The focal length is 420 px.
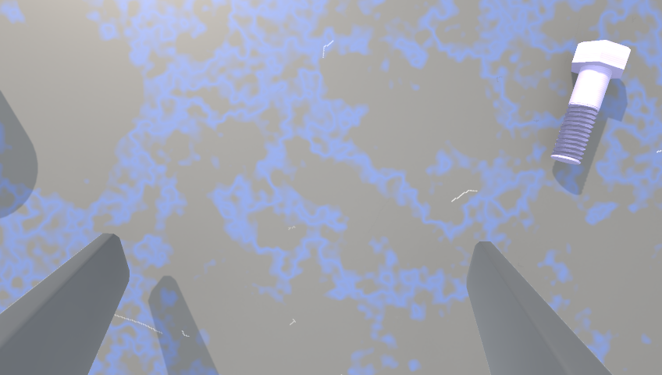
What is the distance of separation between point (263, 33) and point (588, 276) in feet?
0.396

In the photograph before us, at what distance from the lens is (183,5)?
0.121 metres

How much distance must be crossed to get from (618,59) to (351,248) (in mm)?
88

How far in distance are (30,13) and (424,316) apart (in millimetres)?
145

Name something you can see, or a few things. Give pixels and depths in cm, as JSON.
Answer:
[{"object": "bolt", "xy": [588, 94], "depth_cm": 11.4}]

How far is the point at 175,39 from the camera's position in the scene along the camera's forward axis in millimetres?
122

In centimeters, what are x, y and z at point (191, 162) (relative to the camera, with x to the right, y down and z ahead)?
(-4.1, -0.7, 12.4)

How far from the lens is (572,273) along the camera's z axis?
0.416 ft

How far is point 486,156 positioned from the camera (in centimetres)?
12.5

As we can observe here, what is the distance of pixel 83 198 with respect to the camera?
0.124 metres

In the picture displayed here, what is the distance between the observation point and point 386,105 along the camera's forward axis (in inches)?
4.86

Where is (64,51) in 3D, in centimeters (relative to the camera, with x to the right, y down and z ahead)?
(-7.7, -3.9, 12.2)

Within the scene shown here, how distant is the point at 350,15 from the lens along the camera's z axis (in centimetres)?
12.2

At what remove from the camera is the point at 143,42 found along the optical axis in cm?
12.2

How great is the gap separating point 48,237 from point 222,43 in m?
0.077
